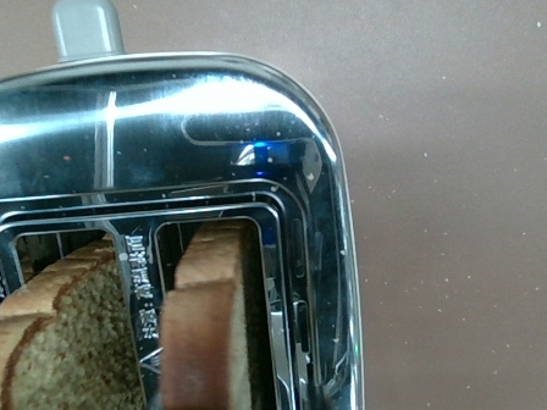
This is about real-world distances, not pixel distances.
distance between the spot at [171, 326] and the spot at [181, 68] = 8.2 cm
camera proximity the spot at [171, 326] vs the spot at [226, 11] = The spot at [171, 326]
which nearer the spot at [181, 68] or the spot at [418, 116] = The spot at [181, 68]
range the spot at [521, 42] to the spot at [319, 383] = 27.3 cm
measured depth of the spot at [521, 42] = 32.1 cm
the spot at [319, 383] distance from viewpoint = 17.5 cm
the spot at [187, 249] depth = 16.4 cm
